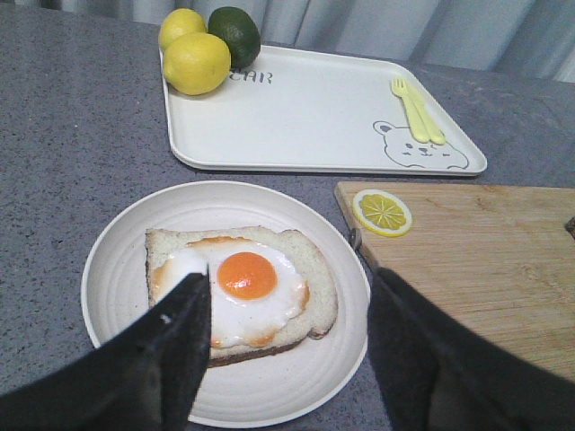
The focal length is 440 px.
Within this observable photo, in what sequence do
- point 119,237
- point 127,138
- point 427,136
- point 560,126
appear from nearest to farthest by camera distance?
1. point 119,237
2. point 127,138
3. point 427,136
4. point 560,126

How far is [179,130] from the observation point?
1.482ft

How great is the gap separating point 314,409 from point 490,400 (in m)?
0.216

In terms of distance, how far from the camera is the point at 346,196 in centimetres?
42.1

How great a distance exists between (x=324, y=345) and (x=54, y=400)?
0.267 m

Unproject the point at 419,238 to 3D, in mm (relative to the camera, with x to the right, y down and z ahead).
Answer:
(119, 39, 402)

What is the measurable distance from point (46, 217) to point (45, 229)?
0.012m

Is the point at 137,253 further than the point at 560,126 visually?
No

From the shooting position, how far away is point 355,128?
54.1cm

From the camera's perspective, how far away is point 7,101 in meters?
0.424

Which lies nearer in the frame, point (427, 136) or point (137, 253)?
point (137, 253)

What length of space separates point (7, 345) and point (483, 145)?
22.26 inches

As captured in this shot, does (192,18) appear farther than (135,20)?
No

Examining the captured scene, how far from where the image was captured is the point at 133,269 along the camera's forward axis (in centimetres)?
31.8

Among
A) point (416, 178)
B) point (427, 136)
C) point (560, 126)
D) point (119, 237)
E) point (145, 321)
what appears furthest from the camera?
point (560, 126)

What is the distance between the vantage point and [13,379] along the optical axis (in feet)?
0.824

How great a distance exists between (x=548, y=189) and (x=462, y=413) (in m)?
0.528

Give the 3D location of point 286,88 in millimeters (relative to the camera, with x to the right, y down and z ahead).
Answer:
(-3, -140, 574)

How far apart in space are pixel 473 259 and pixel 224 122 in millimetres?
286

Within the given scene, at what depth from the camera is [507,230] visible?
443 mm

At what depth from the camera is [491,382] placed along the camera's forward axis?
0.220 feet

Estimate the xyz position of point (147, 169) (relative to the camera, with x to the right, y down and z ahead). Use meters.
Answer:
(-0.128, -0.024, 0.403)

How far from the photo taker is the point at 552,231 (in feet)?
1.510
